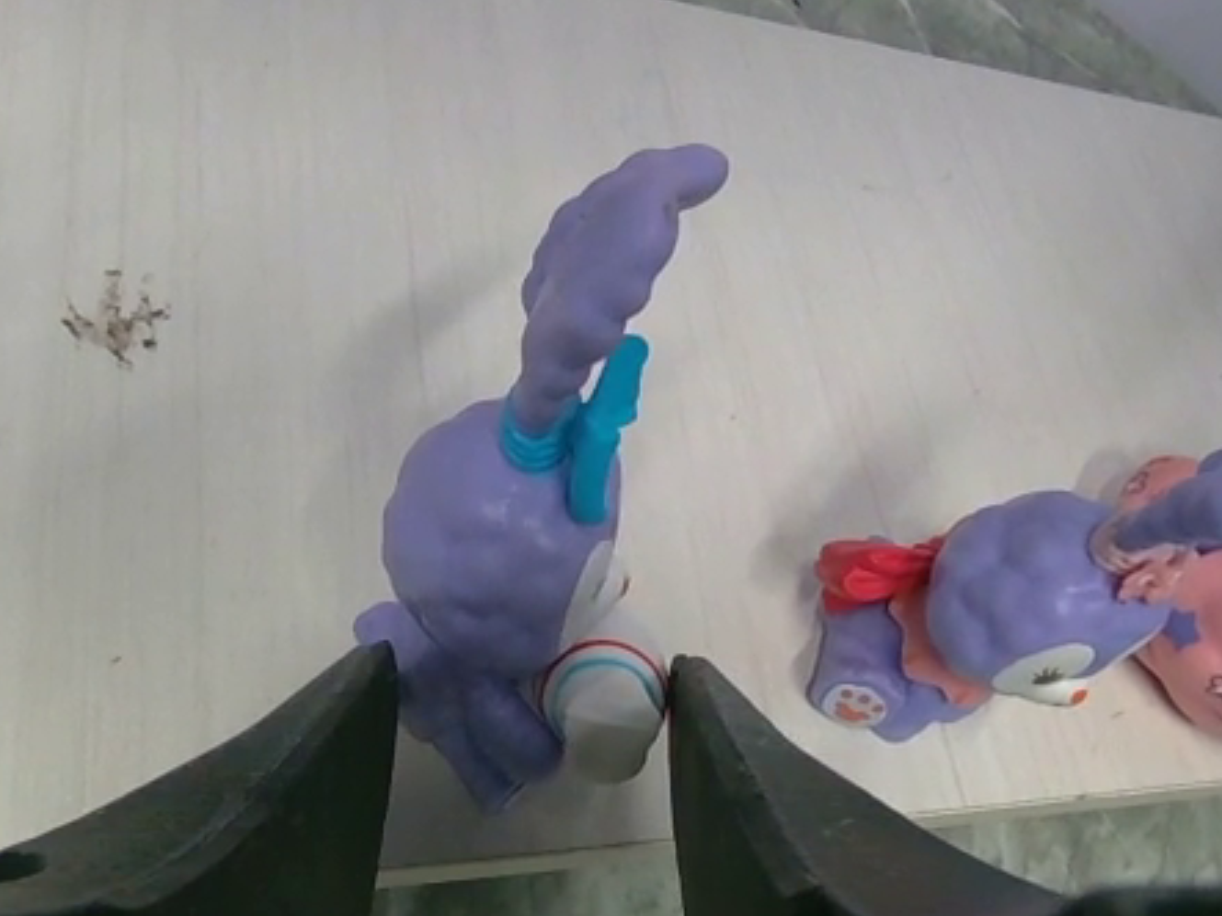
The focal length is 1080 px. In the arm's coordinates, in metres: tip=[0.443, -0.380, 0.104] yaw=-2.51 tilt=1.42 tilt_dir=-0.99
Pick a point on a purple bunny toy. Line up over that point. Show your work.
Purple bunny toy: pixel (500, 528)
Going straight down, the gripper lands at: (530, 678)
Offset right in the image ≈ -0.014 m
Offset up in the image ≈ 0.001 m
Image right, in the arm's axes = (cos(yaw), sin(yaw)) = (cos(-2.51), sin(-2.51)) = (-0.807, -0.590)
Image up, in the arm's axes = (-sin(yaw), cos(yaw)) = (0.590, -0.807)
Move = offset right × image right + offset up × image up = -0.014 × (-0.807, -0.590) + 0.001 × (0.590, -0.807) = (0.012, 0.007) m
Target = tip + move = (0.443, -0.380) + (0.012, 0.007) = (0.455, -0.373) m
Distance to move = √(0.012² + 0.007²) = 0.014 m
Lined up to begin with (within 0.02 m)? 0.014 < 0.02, so yes
